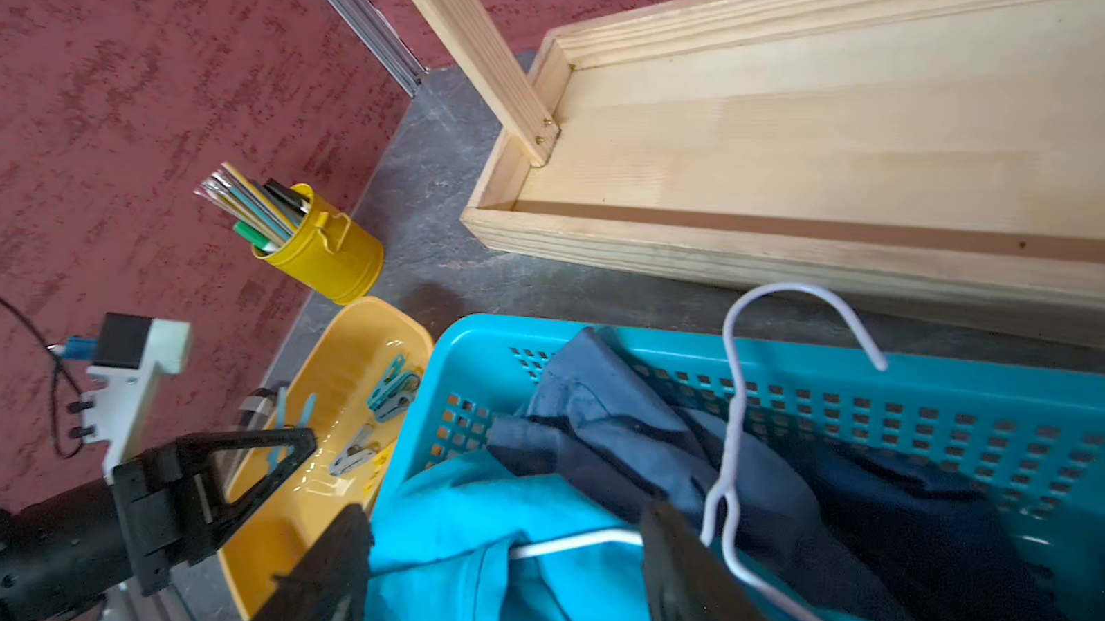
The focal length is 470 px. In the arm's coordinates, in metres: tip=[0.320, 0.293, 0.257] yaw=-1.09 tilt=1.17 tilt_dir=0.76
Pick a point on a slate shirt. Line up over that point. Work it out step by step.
Slate shirt: pixel (619, 436)
Where the gripper would land: (737, 594)
Gap right in the picture ≈ -0.020 m
Gap up in the picture ≈ 0.058 m
Picture right, in the arm's axes = (cos(yaw), sin(yaw)) = (cos(-1.09), sin(-1.09)) = (0.462, -0.887)
Picture up, in the arm's axes = (-sin(yaw), cos(yaw)) = (0.887, 0.462)
Move = gap right × picture right + gap up × picture up = -0.020 × (0.462, -0.887) + 0.058 × (0.887, 0.462) = (0.042, 0.045) m
Target = tip + move = (0.320, 0.293) + (0.042, 0.045) = (0.362, 0.338) m
Distance to move = √(0.042² + 0.045²) = 0.062 m
Lined up before the move (within 0.02 m)? 0.062 ≥ 0.02, so no
